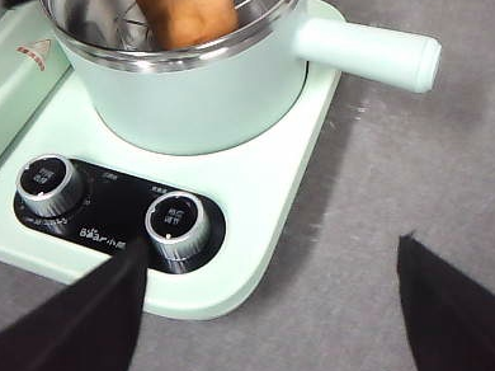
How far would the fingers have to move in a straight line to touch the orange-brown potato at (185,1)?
0.237 metres
